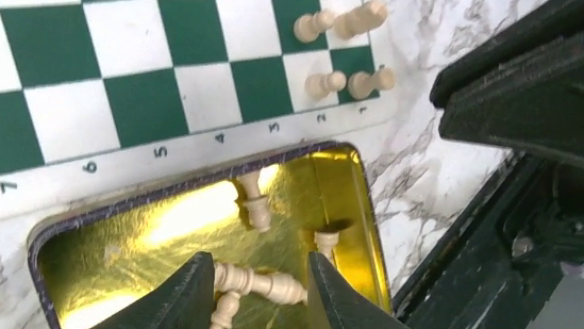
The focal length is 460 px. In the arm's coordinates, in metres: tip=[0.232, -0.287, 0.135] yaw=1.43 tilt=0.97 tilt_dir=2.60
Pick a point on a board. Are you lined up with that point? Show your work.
Board: at (56, 72)
Spot straight below the gripper: (158, 237)
Error right in the picture ≈ -0.050 m
Error up in the picture ≈ 0.082 m
Picture right, in the arm's axes = (cos(yaw), sin(yaw)) = (cos(1.43), sin(1.43)) = (0.140, 0.990)
Picture up, in the arm's axes = (-sin(yaw), cos(yaw)) = (-0.990, 0.140)
Move = error right × picture right + error up × picture up = -0.050 × (0.140, 0.990) + 0.082 × (-0.990, 0.140) = (-0.088, -0.038) m
Target = tip + move = (0.232, -0.287) + (-0.088, -0.038) = (0.144, -0.325) m
Length of the move = √((-0.088)² + (-0.038)²) = 0.096 m
Lined up (within 0.02 m)? 0.096 ≥ 0.02, so no
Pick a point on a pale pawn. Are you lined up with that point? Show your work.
Pale pawn: at (366, 81)
Spot straight below the gripper: (158, 237)
Error right in the picture ≈ 0.133 m
Error up in the picture ≈ 0.099 m
Picture right, in the arm's axes = (cos(yaw), sin(yaw)) = (cos(1.43), sin(1.43)) = (0.140, 0.990)
Picture up, in the arm's axes = (-sin(yaw), cos(yaw)) = (-0.990, 0.140)
Move = error right × picture right + error up × picture up = 0.133 × (0.140, 0.990) + 0.099 × (-0.990, 0.140) = (-0.079, 0.146) m
Target = tip + move = (0.232, -0.287) + (-0.079, 0.146) = (0.153, -0.141) m
Length of the move = √((-0.079)² + 0.146²) = 0.166 m
Lined up (within 0.02 m)? 0.166 ≥ 0.02, so no
